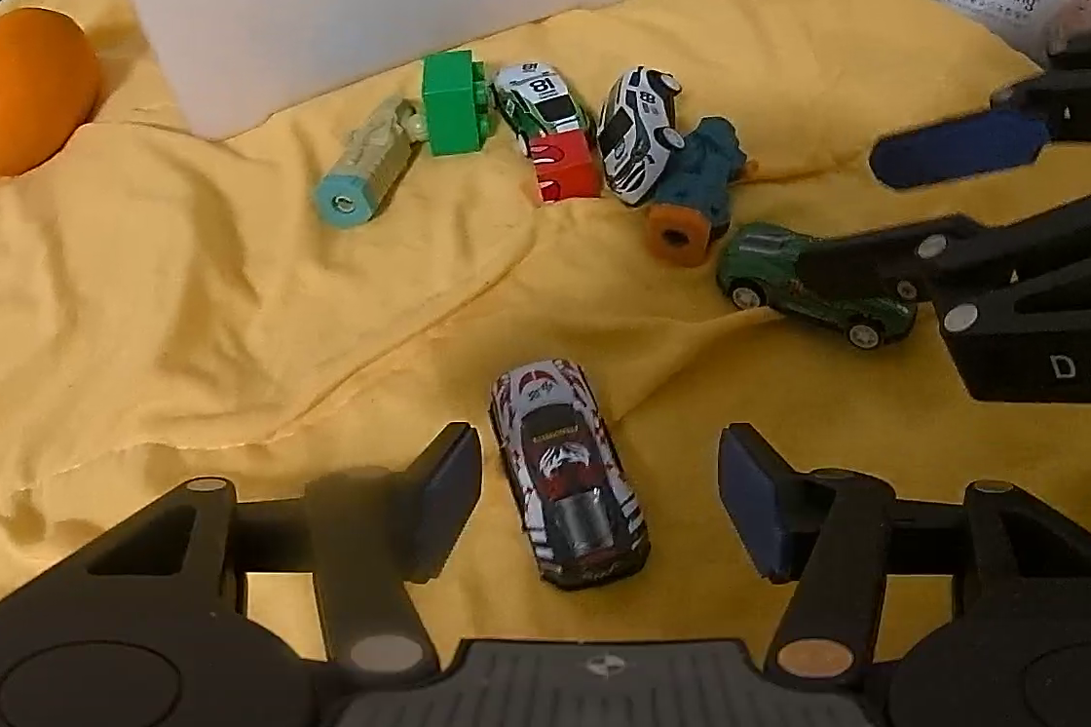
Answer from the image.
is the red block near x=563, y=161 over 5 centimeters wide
No

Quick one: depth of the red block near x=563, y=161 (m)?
0.246

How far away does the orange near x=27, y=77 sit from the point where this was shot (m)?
0.263

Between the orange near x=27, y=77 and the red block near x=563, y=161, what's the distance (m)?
0.271

